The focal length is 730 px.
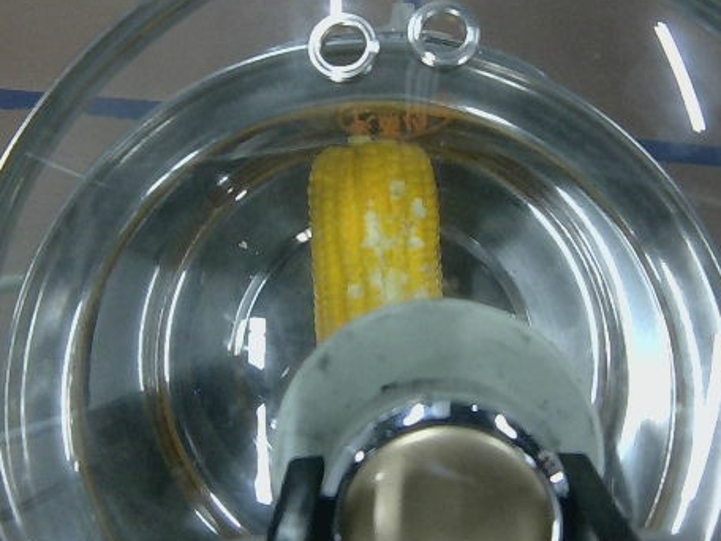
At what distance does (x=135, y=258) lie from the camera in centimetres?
23.3

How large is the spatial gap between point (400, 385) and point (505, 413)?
0.023 meters

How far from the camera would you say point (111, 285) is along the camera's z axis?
22.9 cm

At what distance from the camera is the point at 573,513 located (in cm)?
13.9

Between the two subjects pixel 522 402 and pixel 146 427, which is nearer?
pixel 522 402

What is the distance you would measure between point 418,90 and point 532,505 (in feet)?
0.418

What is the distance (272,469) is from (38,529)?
0.314 feet

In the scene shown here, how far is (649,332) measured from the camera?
244 millimetres

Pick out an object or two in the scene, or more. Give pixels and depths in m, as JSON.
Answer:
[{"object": "knob", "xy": [446, 506], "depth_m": 0.130}, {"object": "corn", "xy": [377, 239], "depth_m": 0.270}]

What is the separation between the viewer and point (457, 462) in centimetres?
13.0

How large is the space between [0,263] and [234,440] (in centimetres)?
12.0

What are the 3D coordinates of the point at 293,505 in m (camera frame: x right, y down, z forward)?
(-0.012, 0.043, 0.136)

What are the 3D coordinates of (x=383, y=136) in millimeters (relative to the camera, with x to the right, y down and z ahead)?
(8, -47, 256)

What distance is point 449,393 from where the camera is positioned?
0.458 feet

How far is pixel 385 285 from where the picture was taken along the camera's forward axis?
0.271 m

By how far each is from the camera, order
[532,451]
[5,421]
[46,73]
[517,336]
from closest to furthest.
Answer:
1. [532,451]
2. [517,336]
3. [5,421]
4. [46,73]

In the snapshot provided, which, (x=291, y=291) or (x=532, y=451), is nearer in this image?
(x=532, y=451)

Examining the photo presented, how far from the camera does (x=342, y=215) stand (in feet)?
0.888
